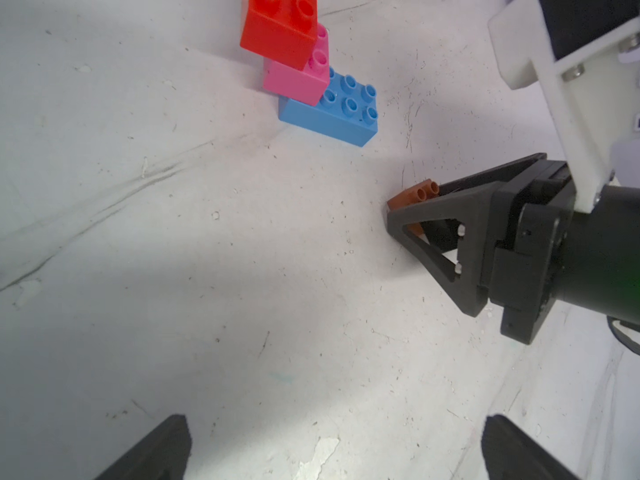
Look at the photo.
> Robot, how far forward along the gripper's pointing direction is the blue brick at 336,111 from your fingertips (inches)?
6 in.
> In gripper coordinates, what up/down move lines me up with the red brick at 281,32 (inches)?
4 in up.
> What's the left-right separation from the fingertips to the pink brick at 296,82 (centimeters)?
2 cm left.
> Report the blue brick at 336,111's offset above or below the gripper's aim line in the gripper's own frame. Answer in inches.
3 in up.
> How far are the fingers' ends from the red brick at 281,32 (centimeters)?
15 cm.
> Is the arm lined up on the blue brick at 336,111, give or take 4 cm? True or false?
False.
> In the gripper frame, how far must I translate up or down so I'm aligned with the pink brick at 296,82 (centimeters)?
10 cm up.
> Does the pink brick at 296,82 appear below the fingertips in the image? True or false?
False.
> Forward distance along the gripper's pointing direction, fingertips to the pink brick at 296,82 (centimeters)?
12 cm.
